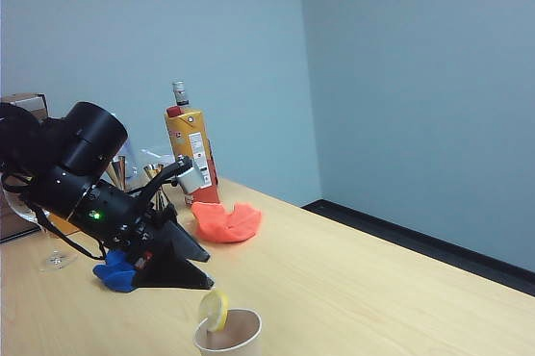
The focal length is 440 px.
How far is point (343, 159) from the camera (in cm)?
262.4
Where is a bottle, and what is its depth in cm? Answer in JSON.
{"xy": [192, 143], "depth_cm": 100.8}
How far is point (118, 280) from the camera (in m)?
0.764
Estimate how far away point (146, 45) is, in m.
1.924
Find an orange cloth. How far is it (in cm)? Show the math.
Position in the image: (227, 220)
Edges: (196, 222), (261, 222)
Span in pixels = 261 - 196 = 65 px
Physical span ≈ 13.6 cm
Depth = focal length · physical span / span in pixels = 440 · 13.6 / 65 = 92.1 cm
